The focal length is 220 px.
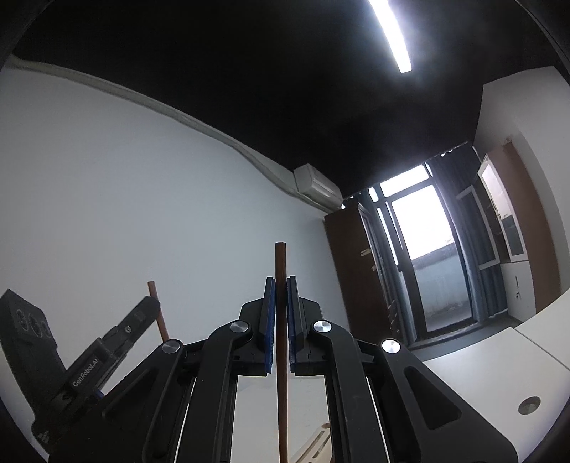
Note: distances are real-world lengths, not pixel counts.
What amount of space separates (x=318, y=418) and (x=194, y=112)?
1.696 metres

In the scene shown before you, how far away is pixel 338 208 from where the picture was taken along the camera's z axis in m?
2.658

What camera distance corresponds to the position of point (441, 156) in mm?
2364

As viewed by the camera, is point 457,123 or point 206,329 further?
point 457,123

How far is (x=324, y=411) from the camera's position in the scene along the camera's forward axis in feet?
1.524

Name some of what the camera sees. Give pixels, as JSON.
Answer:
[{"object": "white desk", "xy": [481, 370]}]

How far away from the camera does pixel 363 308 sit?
1.975m

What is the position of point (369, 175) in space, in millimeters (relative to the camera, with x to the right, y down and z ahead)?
(1120, -769, 2686)

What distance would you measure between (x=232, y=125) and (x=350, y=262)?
5.447 feet

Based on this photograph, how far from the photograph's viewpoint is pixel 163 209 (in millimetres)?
895

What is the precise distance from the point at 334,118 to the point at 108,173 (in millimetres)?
1852

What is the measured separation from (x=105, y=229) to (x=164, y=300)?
37.2cm

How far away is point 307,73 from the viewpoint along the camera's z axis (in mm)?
1323

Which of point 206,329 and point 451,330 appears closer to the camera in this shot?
point 206,329

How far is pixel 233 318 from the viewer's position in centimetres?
100.2

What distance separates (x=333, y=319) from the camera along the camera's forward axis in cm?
180.6

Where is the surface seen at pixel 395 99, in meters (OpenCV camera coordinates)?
(1.094, -1.325, 1.668)

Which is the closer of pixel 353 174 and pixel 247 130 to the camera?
pixel 247 130
